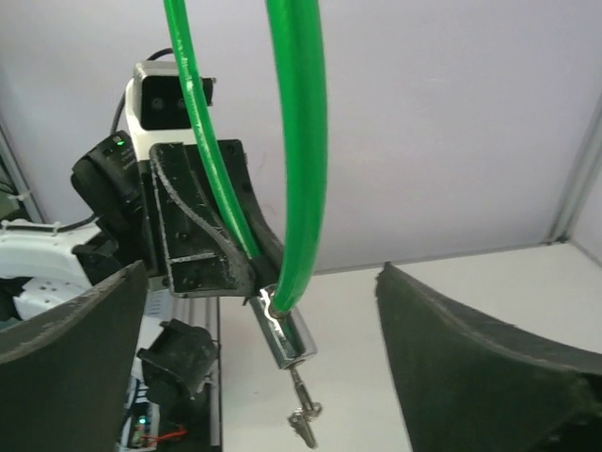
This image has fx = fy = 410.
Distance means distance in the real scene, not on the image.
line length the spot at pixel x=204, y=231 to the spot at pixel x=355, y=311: 510mm.
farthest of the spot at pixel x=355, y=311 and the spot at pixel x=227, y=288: The spot at pixel x=355, y=311.
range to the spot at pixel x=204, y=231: 239mm.
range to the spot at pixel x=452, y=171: 782mm.
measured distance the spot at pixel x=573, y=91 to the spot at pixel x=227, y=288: 759mm.
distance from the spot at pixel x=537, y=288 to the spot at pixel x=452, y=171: 252mm.
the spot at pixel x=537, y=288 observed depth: 745mm.
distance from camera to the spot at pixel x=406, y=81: 669mm.
